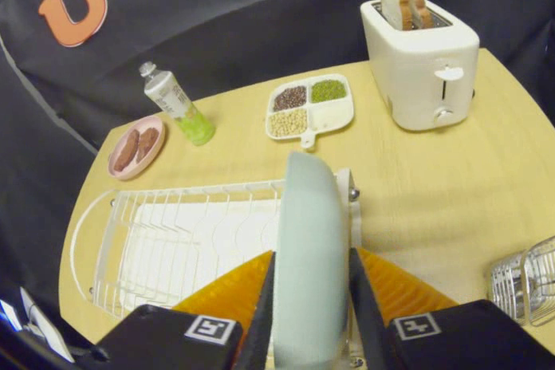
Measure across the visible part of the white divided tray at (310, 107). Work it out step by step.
Actual span ≈ 17.7 cm
Opposite edges: (265, 123), (352, 102)
Span in pixels = √((352 − 265)² + (123 − 102)²) = 89 px
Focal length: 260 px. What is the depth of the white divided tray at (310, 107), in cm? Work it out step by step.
Depth = focal length × actual span / span in pixels = 260 × 17.7 / 89 = 51.7 cm
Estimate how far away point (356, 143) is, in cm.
42.3
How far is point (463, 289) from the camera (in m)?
0.222
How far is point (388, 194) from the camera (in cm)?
34.3
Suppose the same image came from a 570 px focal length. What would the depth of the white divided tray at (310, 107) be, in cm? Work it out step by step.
Depth = focal length × actual span / span in pixels = 570 × 17.7 / 89 = 113.4 cm
